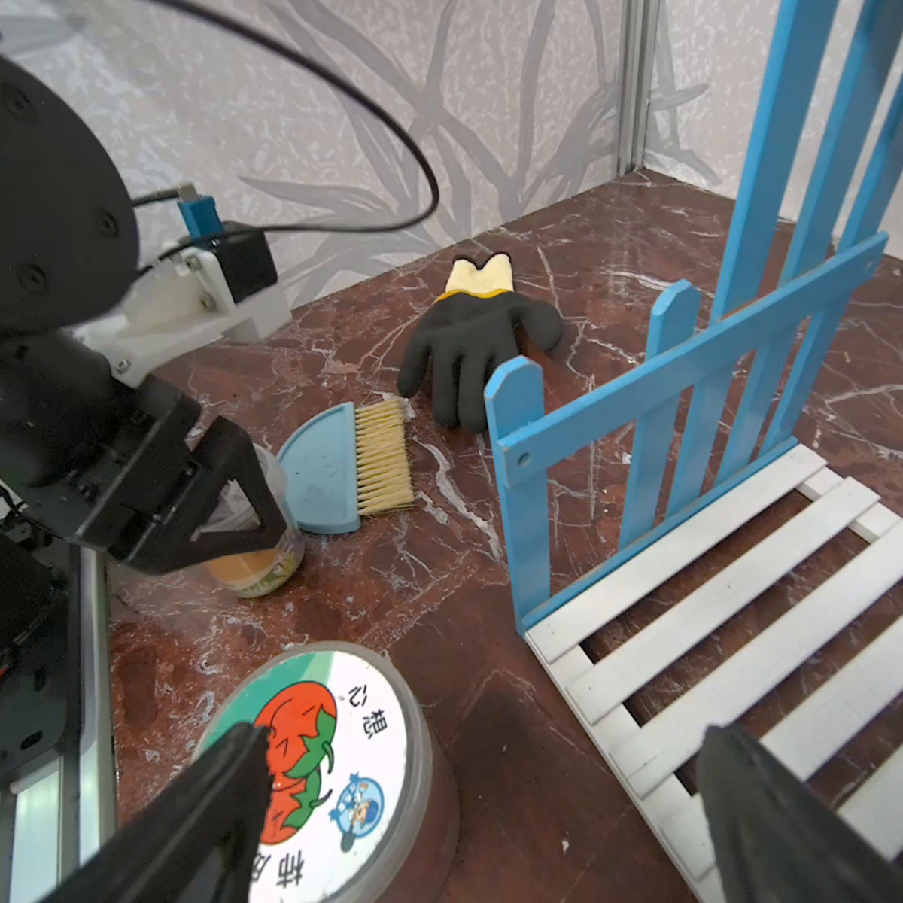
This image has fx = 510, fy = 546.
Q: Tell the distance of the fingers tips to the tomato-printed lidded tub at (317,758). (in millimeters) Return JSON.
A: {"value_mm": 108}
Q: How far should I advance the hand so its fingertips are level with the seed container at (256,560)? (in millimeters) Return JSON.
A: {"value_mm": 166}
